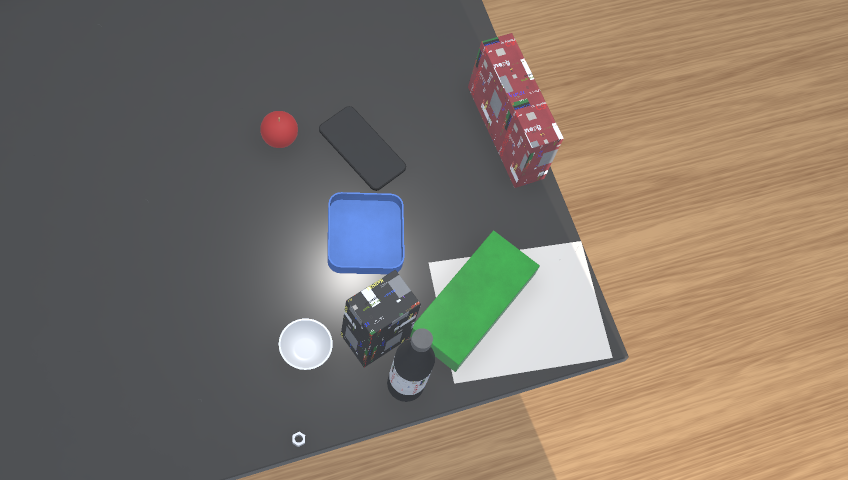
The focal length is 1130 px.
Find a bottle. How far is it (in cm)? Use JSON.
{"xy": [411, 366], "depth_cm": 164.8}
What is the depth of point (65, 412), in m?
1.723
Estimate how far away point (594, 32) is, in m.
2.899
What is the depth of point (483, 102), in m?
1.981
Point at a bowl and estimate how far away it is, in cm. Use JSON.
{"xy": [305, 344], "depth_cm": 180.6}
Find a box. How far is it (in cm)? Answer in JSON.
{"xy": [379, 318], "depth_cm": 166.8}
